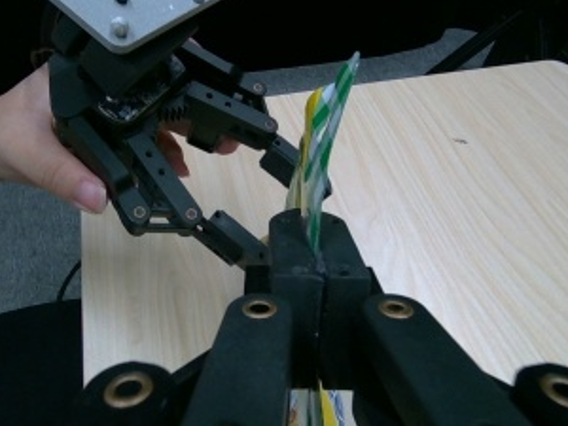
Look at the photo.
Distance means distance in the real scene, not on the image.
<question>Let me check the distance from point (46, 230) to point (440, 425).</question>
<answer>1.167 m</answer>
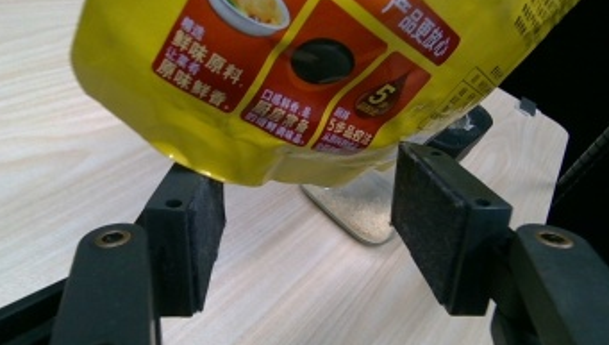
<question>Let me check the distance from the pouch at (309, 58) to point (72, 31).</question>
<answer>0.283 m</answer>
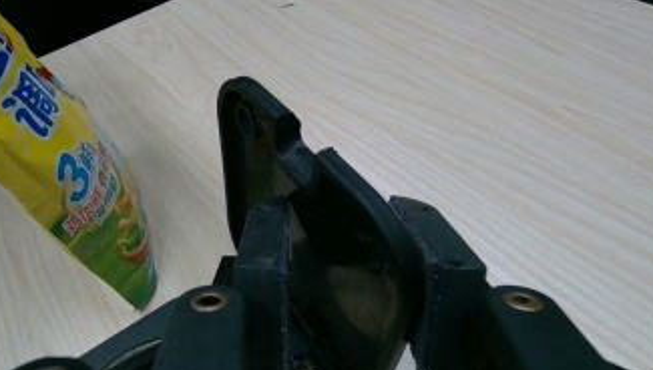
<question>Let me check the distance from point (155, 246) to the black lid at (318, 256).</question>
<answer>0.201 m</answer>
